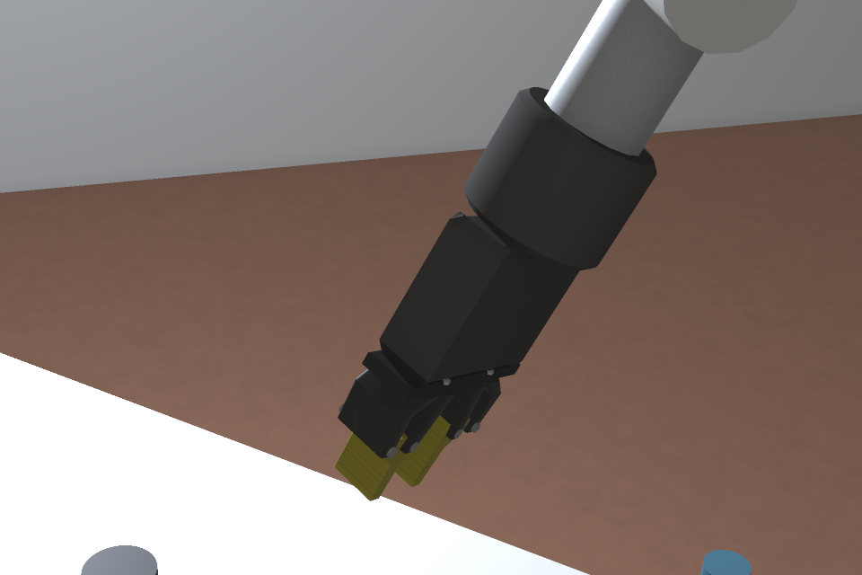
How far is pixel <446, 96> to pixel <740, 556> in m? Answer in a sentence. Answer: A string stretched from pixel <446, 96> to pixel <740, 556> would measure 3.20 m.
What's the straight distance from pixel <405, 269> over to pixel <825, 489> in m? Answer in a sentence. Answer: Measured point to point, pixel <405, 269> and pixel <825, 489> are 1.22 m apart.
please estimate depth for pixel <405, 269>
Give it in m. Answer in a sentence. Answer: The camera depth at pixel <405, 269> is 3.32 m.
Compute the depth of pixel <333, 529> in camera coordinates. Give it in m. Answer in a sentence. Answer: Seen from the camera, pixel <333, 529> lies at a depth of 1.03 m.
